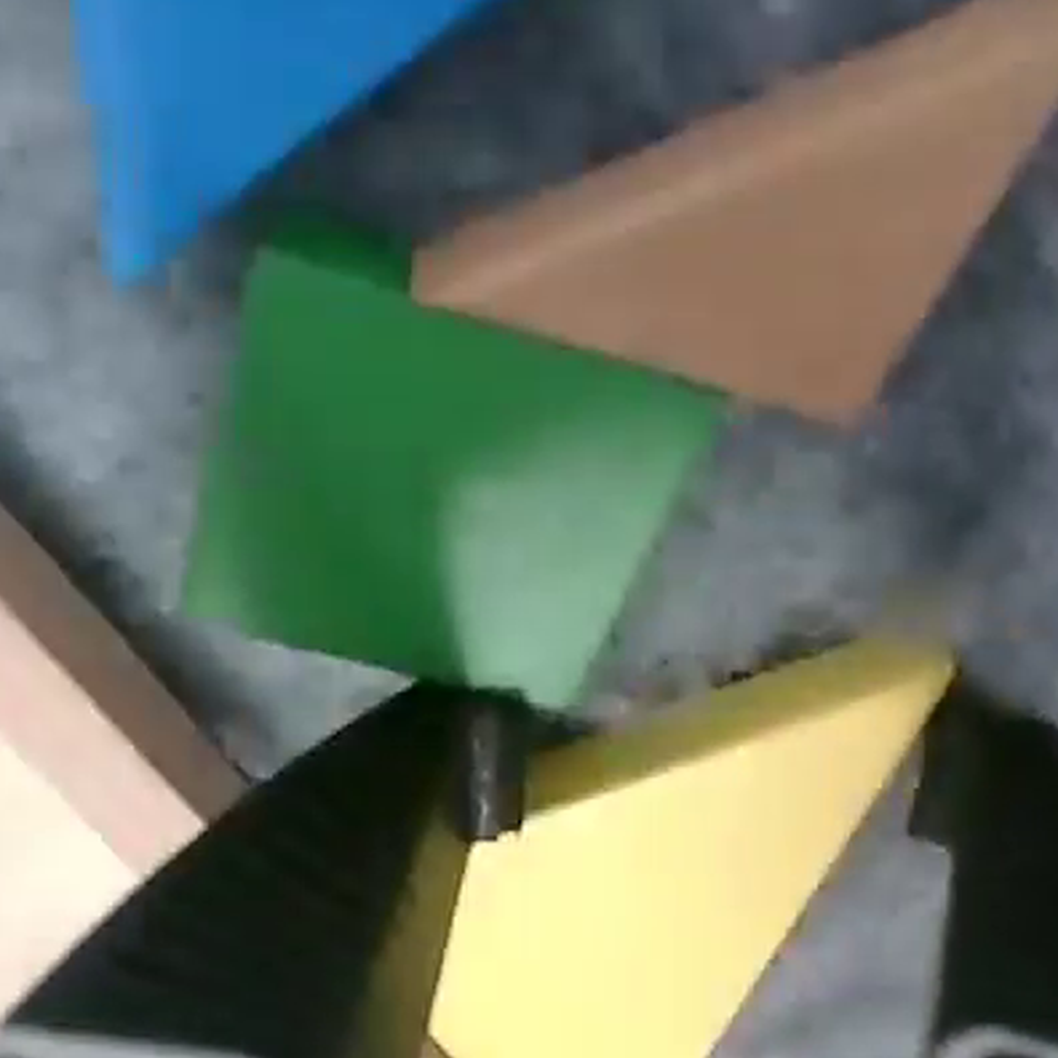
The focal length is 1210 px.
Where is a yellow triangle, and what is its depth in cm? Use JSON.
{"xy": [637, 931], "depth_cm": 13.5}
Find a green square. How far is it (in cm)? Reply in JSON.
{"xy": [436, 492], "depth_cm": 10.3}
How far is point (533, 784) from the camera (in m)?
0.127
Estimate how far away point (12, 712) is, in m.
0.111
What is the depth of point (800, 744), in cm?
11.6
